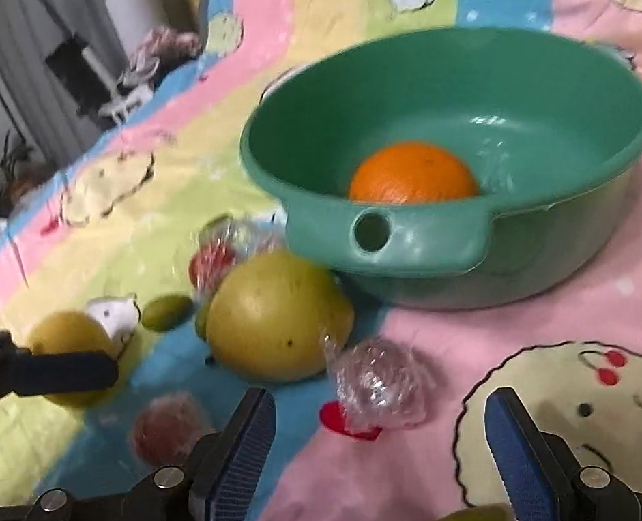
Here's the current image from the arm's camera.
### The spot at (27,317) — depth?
31cm

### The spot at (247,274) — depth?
17cm

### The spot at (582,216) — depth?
13cm

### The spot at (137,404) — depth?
20cm

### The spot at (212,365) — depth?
20cm

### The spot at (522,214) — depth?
12cm

